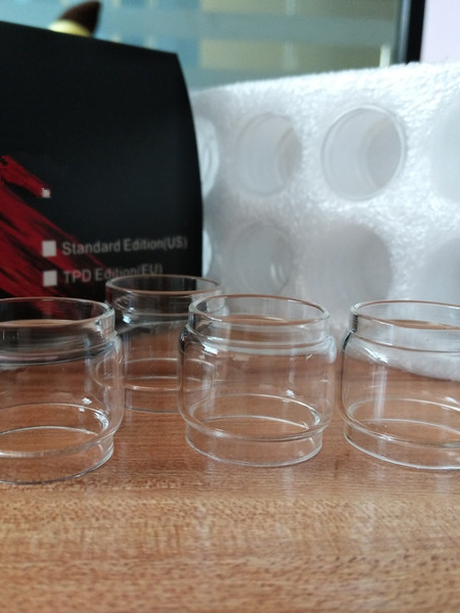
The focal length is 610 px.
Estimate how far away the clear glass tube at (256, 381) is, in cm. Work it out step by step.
Edges: (256, 294), (256, 466)
True size ≈ 3.3 cm
Size in the image = 466 - 294 = 172 px
Distance = focal length × true size / size in the image = 610 × 3.3 / 172 = 11.7 cm
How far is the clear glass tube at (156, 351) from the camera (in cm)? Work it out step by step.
Edges: (163, 274), (163, 412)
True size ≈ 3.2 cm
Size in the image = 412 - 274 = 138 px
Distance = focal length × true size / size in the image = 610 × 3.2 / 138 = 14.1 cm
